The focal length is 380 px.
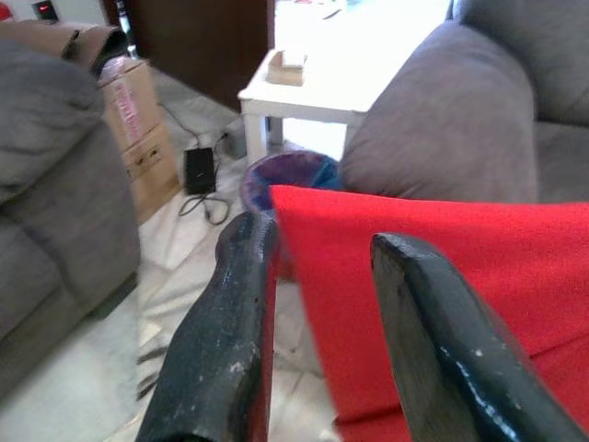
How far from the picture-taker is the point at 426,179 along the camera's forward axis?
1.476 ft

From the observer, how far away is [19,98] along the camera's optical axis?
54.2 centimetres

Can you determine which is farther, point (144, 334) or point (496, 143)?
point (144, 334)

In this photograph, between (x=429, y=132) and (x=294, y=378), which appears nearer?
(x=429, y=132)

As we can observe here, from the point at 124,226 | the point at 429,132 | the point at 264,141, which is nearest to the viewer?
the point at 429,132

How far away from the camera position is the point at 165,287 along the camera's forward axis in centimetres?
95.8

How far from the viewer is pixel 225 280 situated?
6.8cm

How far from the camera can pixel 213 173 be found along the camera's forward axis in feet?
3.980

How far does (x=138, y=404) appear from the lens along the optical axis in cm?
77.1

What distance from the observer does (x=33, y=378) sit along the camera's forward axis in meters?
0.798

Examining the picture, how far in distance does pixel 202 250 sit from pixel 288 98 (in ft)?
1.532

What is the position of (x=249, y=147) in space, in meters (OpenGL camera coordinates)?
(-0.136, 0.208, -1.089)

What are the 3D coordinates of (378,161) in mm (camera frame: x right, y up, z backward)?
(102, 73, -472)

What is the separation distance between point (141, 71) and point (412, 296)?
1032 millimetres

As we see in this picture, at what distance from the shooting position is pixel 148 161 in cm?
103.9

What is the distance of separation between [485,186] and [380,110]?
0.612 feet

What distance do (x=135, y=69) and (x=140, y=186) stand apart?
30.4 cm
